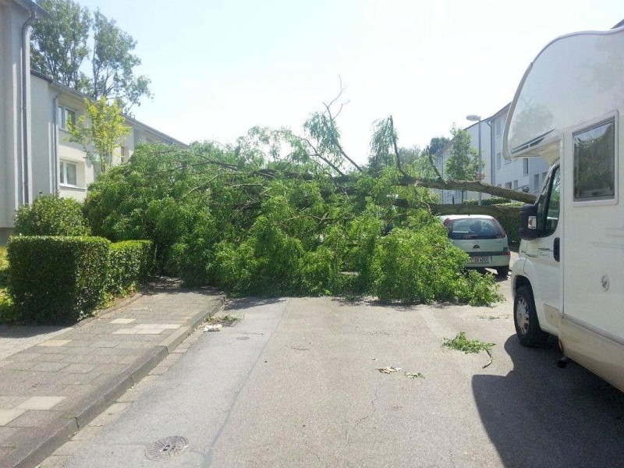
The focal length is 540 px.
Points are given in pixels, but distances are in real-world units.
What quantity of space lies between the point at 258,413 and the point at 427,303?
6.52 meters

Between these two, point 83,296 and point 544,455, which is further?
point 83,296

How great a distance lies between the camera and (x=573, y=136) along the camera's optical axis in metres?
4.67

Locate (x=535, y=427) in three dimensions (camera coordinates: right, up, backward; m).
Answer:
(1.81, -1.57, -4.37)

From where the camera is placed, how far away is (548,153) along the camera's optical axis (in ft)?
19.6

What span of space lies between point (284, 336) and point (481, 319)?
136 inches

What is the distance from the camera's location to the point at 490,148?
43531 millimetres

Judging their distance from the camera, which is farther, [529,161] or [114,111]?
[529,161]

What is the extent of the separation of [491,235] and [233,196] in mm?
6541

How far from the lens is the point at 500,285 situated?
13.0m

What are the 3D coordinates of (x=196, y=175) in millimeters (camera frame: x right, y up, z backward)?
(-2943, 1496, -13672)

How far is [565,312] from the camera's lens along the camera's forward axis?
15.9 feet

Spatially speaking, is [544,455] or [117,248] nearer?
[544,455]

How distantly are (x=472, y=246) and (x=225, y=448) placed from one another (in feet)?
34.4

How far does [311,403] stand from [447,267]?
22.2 feet

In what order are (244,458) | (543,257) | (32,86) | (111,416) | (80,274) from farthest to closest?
(32,86) > (80,274) > (543,257) > (111,416) > (244,458)

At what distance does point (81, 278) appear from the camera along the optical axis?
8.12m

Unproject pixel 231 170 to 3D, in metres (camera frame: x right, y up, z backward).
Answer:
(-2.14, 1.69, -14.29)

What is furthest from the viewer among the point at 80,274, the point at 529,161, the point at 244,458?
the point at 529,161

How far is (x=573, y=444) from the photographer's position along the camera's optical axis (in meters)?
4.05

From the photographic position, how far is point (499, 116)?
3712 cm

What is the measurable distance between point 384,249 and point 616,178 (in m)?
7.11

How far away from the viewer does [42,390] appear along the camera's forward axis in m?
5.14
